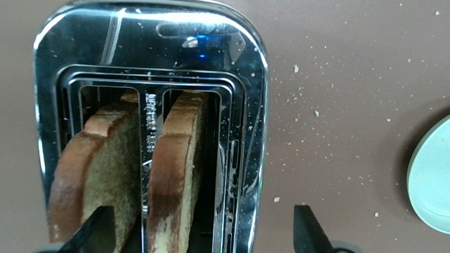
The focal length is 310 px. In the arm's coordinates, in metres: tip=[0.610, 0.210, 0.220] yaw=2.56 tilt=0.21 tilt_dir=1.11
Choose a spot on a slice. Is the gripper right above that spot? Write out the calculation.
Slice: pixel (175, 175)
Spot straight below the gripper: (207, 161)
Gap right in the image: about -0.015 m
Gap up in the image: about 0.020 m (measured in the arm's xy plane; from this camera angle, the point appears below the landing spot)
Image right, in the arm's axes = (cos(yaw), sin(yaw)) = (cos(2.56), sin(2.56)) = (-0.836, 0.549)
Image up, in the arm's axes = (-sin(yaw), cos(yaw)) = (-0.549, -0.836)
Move = gap right * image right + gap up * image up = -0.015 * (-0.836, 0.549) + 0.020 * (-0.549, -0.836) = (0.002, -0.025) m
Target = tip + move = (0.610, 0.210) + (0.002, -0.025) = (0.612, 0.185) m
Distance to move = sqrt(0.002^2 + (-0.025)^2) = 0.025 m
Lined up (within 0.02 m)? 0.025 >= 0.02, so no
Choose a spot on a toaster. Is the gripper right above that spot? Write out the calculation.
Toaster: pixel (155, 45)
Spot straight below the gripper: (207, 161)
Gap right in the image: about -0.027 m
Gap up in the image: about 0.084 m
Image right, in the arm's axes = (cos(yaw), sin(yaw)) = (cos(2.56), sin(2.56)) = (-0.836, 0.549)
Image up, in the arm's axes = (-sin(yaw), cos(yaw)) = (-0.549, -0.836)
Move = gap right * image right + gap up * image up = -0.027 * (-0.836, 0.549) + 0.084 * (-0.549, -0.836) = (-0.024, -0.085) m
Target = tip + move = (0.610, 0.210) + (-0.024, -0.085) = (0.586, 0.125) m
Distance to move = sqrt((-0.024)^2 + (-0.085)^2) = 0.088 m
Lined up (within 0.02 m)? 0.088 >= 0.02, so no
